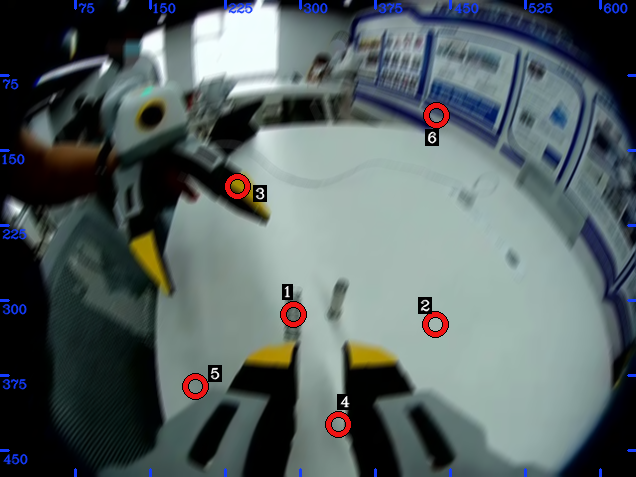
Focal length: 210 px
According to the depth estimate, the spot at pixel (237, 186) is 16.0 cm from the camera.
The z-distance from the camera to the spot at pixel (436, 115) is 194.1 cm.
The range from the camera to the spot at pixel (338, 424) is 13.9 cm.
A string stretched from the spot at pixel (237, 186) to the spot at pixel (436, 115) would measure 280.1 cm.
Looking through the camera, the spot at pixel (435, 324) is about 21.0 cm away.
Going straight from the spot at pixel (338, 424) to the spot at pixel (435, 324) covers 15.6 cm.
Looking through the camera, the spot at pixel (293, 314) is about 21.2 cm away.
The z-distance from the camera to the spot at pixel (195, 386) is 14.7 cm.
